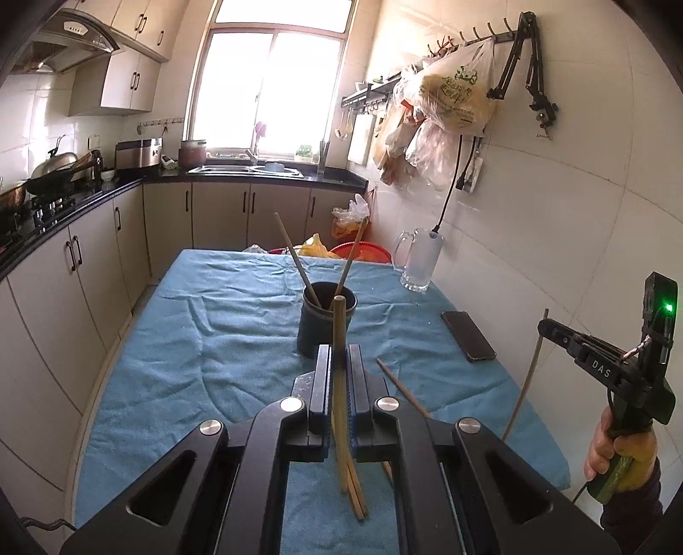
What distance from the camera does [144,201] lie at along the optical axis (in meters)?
1.25

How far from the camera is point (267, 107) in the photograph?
1.68m

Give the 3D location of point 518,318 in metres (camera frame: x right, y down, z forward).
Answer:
(0.449, 0.085, 0.544)

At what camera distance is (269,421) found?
6.7cm

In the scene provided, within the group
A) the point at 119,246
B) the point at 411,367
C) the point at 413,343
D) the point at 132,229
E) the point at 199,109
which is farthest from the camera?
the point at 199,109

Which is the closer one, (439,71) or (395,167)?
(439,71)

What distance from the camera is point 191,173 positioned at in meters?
1.34

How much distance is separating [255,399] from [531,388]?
605mm

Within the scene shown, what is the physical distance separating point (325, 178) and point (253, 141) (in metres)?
0.68

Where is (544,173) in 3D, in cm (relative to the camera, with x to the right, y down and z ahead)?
(49.4, -26.7, 44.7)

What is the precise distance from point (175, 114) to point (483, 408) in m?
2.38

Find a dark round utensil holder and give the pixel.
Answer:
(327, 322)

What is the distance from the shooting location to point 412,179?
1048mm

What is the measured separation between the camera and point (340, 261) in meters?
0.74

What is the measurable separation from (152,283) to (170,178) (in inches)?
29.78

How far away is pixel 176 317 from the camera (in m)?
0.40

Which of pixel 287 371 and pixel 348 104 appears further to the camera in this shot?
pixel 348 104

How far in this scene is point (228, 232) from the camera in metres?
1.52
